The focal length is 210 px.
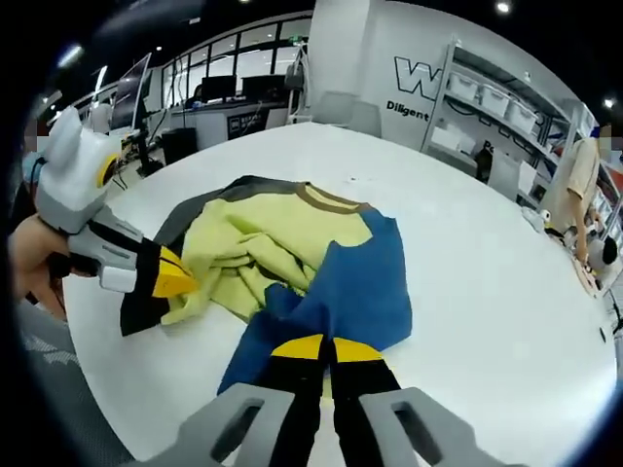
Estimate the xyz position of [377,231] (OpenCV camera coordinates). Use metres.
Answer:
(0.079, -0.019, 0.296)

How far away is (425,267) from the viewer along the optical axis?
0.267 metres

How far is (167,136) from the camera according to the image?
1678mm

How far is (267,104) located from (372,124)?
1172 mm

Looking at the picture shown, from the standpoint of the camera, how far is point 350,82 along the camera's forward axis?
1740 millimetres

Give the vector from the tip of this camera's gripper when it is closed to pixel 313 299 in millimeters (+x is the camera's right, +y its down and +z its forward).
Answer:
(-18, -19, 3)

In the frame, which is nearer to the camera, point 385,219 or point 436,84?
point 385,219

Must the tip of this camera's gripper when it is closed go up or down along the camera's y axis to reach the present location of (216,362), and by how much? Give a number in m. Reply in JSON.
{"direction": "down", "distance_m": 0.050}

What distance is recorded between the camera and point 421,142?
2053 mm

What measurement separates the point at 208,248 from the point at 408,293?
227 mm

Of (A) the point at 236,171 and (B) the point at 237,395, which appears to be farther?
(A) the point at 236,171

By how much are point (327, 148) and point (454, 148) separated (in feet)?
5.281

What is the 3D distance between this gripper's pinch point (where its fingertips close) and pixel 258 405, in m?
0.084

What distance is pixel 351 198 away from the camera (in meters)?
0.374

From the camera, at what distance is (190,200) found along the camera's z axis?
0.979 feet

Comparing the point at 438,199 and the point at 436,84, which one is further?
the point at 436,84

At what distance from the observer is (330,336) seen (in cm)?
11.4

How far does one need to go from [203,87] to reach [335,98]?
171.4 cm

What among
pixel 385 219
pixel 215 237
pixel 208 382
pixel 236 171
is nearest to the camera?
pixel 208 382

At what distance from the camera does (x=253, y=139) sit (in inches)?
24.35

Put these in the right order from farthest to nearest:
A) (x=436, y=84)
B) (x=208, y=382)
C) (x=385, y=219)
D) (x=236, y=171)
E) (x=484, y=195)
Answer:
(x=436, y=84) → (x=484, y=195) → (x=236, y=171) → (x=385, y=219) → (x=208, y=382)

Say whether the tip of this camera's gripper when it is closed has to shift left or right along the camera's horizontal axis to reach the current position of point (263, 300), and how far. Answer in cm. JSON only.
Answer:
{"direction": "left", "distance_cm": 7.0}

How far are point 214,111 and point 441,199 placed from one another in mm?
2146

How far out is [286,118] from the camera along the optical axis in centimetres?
214.3

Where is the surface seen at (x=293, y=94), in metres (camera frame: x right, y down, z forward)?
(-0.362, -1.798, 1.981)

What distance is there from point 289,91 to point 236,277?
103.04 inches

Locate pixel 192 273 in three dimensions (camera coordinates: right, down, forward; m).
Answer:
(-0.124, 0.028, 0.164)
